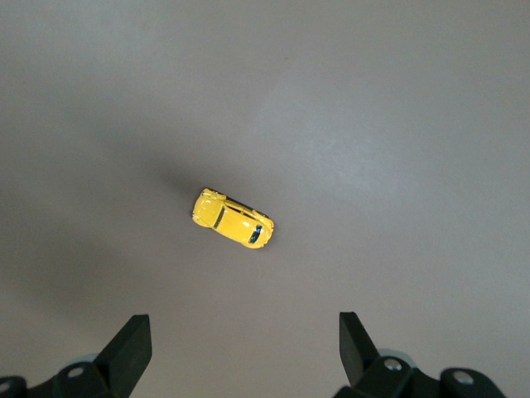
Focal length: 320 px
Q1. What's the camera's distance to the yellow beetle car at [240, 223]? In mm, please. Number only.
A1. 389

Q2. For alignment with the yellow beetle car at [240, 223], how much vertical motion in the tool frame does the gripper need? In mm, please. Number only. Count down as positive.
A2. -6

Q3. Whether the yellow beetle car at [240, 223] is to the gripper's right. Yes or no?
A3. No

